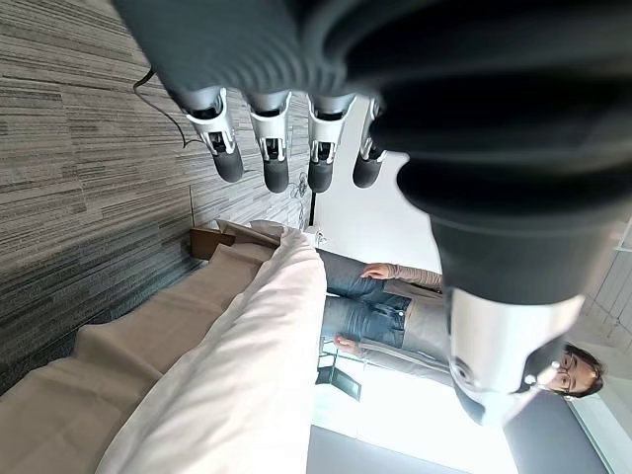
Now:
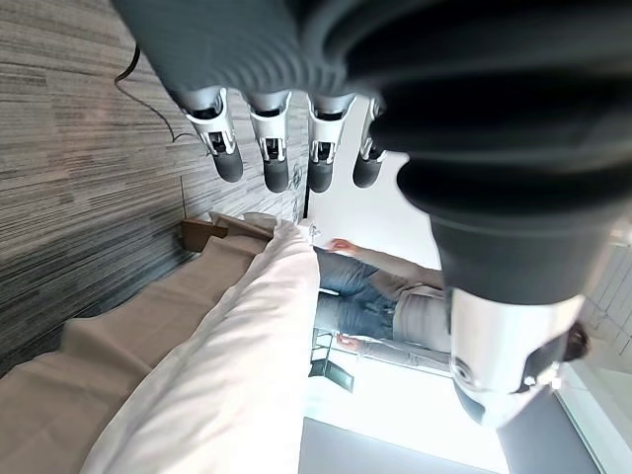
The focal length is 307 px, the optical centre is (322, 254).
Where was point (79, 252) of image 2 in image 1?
[91, 260]
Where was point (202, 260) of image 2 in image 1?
[211, 267]
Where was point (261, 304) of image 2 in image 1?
[269, 311]
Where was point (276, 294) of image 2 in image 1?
[283, 301]
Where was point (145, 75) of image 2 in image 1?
[156, 89]
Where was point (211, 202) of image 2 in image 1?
[219, 211]
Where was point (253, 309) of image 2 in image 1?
[261, 316]
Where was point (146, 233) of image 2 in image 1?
[156, 241]
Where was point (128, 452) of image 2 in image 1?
[141, 456]
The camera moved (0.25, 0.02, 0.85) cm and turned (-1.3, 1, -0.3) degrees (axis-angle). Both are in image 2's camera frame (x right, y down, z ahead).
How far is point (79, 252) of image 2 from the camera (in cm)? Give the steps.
In image 1: (91, 260)
Lens distortion: small
Corrected for the turn = (91, 260) rotated by (1.3, -1, 0.3) degrees = (83, 252)
Shift in x = 83 − 79 = 4 px, too small to triangulate
Depth ≈ 70.6 cm
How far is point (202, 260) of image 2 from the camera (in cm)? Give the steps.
In image 1: (211, 267)
Lens distortion: small
Corrected for the turn = (211, 267) rotated by (1.3, -1, 0.3) degrees = (205, 259)
Shift in x = 205 − 202 = 3 px, too small to triangulate
Depth ≈ 77.4 cm
